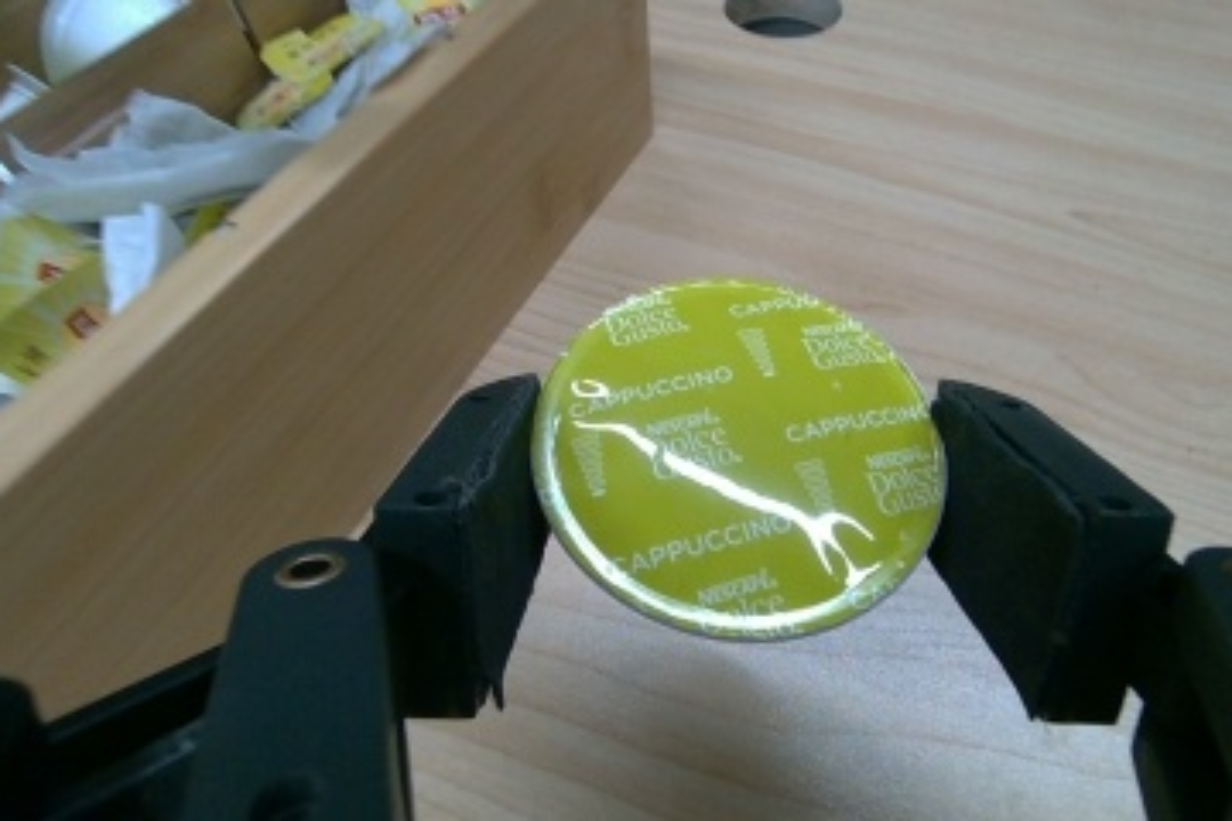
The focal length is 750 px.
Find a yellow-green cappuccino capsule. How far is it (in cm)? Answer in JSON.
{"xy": [740, 453], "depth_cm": 8.3}
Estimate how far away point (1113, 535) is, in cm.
6.6
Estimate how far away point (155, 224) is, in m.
0.138
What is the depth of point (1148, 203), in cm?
23.8
